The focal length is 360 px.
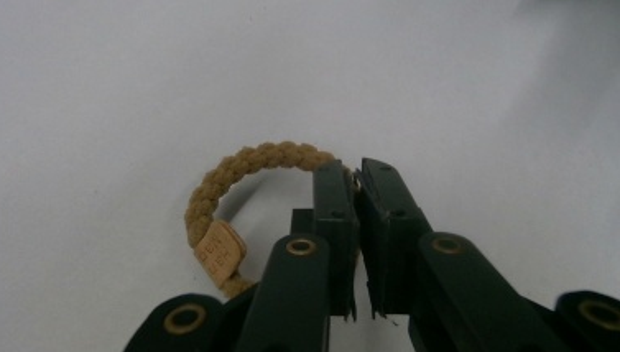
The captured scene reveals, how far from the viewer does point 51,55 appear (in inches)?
6.26

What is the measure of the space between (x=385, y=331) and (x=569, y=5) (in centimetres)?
17.9

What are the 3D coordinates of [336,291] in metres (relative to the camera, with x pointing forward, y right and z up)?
(0.079, 0.006, -0.025)

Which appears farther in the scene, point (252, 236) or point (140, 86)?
point (140, 86)

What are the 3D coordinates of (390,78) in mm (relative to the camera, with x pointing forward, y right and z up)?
(154, 35, 43)

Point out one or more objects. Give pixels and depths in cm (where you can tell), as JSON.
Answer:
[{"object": "tan braided bracelet", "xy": [240, 170]}, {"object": "white table", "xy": [492, 78], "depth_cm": 15.4}]

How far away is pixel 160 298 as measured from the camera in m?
0.117

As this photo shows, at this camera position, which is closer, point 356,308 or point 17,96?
point 356,308

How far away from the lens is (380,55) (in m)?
0.159

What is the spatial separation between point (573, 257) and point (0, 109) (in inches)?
8.95

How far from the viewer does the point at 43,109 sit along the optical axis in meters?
0.147

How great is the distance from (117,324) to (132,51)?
11.4cm

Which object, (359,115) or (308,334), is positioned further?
(359,115)

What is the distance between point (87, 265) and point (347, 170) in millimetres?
94

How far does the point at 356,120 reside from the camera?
0.145 m

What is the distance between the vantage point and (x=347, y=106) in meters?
0.148

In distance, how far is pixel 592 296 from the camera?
0.197 feet

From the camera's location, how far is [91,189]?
0.133m
